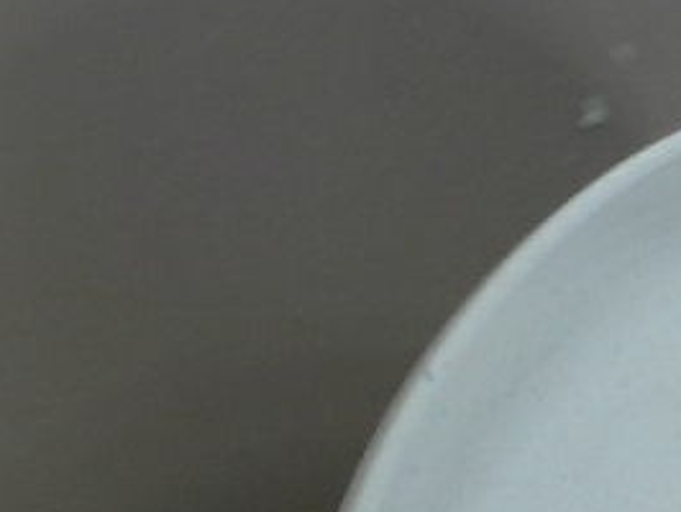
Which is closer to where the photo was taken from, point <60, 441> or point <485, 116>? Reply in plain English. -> Looking at point <60, 441> and point <485, 116>, the camera sits closer to point <60, 441>.
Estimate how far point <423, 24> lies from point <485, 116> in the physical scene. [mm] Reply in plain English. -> The distance of point <485, 116> from point <423, 24> is about 25 millimetres.
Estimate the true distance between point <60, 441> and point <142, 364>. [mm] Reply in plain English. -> Point <142, 364> lies at a distance from point <60, 441> of about 22 millimetres.
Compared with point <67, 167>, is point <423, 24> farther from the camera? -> yes
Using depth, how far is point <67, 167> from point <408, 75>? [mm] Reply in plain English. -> The actual distance between point <67, 167> and point <408, 75> is close to 78 millimetres.
